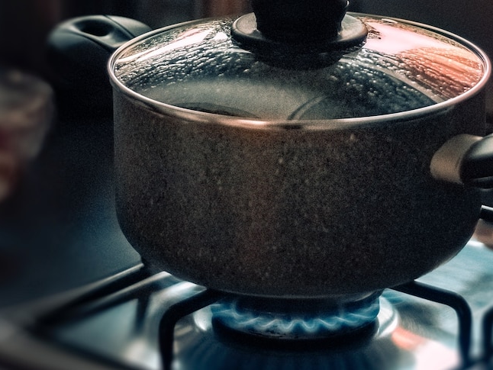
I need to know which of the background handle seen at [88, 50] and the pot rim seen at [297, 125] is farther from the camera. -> the background handle
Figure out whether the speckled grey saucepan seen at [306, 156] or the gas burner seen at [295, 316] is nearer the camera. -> the speckled grey saucepan
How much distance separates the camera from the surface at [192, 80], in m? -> 0.625m
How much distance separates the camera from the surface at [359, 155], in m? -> 0.583m
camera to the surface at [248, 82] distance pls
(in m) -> 0.615m
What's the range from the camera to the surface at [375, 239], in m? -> 0.601m
